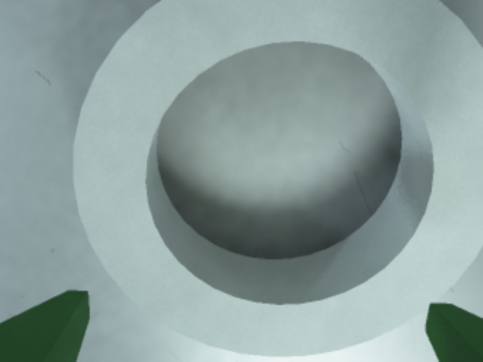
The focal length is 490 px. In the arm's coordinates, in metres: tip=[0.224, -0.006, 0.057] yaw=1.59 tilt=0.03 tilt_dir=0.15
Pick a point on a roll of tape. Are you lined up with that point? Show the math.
Roll of tape: pixel (355, 270)
Spot straight below the gripper: (246, 206)
Gap right in the image ≈ 0.033 m
Gap up in the image ≈ -0.012 m
Image right, in the arm's axes = (cos(yaw), sin(yaw)) = (cos(1.59), sin(1.59)) = (-0.019, 1.000)
Image up, in the arm's axes = (-sin(yaw), cos(yaw)) = (-1.000, -0.019)
Move = gap right · image right + gap up · image up = 0.033 · (-0.019, 1.000) + (-0.012) · (-1.000, -0.019) = (0.011, 0.033) m
New position = tip + move = (0.224, -0.006) + (0.011, 0.033) = (0.235, 0.027) m
Distance to move = √(0.011² + 0.033²) = 0.035 m
Lined up (within 0.02 m)? 0.035 ≥ 0.02, so no
